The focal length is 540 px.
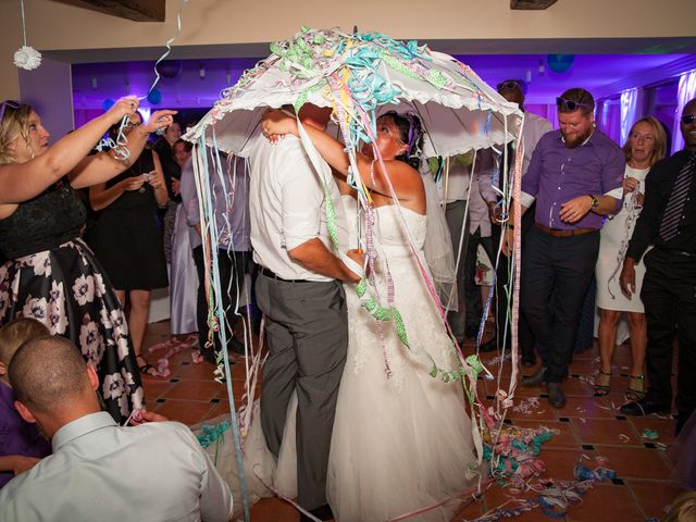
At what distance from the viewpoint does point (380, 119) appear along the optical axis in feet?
7.65

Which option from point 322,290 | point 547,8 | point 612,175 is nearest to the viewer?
point 322,290

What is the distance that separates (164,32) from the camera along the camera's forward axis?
13.9 ft

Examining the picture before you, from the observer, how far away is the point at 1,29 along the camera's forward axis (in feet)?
14.6

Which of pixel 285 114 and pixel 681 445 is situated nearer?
pixel 285 114

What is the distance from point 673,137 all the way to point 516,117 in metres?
7.65

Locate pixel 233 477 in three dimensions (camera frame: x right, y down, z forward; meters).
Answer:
(-0.51, 0.97, 2.43)

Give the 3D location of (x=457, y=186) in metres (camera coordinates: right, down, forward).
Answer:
(0.80, -0.55, 3.99)

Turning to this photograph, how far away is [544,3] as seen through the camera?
371cm

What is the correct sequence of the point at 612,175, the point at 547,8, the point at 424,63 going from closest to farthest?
the point at 424,63, the point at 612,175, the point at 547,8

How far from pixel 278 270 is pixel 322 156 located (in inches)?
19.4

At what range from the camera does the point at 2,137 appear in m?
2.13

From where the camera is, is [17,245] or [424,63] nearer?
[424,63]

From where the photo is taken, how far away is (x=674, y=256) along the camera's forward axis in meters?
2.83

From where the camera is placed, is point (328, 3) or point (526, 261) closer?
point (526, 261)

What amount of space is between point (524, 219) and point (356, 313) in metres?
1.99

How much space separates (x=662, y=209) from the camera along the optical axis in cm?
294

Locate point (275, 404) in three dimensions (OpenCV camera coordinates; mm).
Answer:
(-319, 631, 2393)

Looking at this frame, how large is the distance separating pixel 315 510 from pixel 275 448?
1.17ft

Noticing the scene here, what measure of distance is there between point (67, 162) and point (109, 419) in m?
1.10

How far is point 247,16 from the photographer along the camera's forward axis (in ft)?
13.5

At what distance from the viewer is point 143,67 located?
26.6ft

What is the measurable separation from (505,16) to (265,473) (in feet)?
11.4
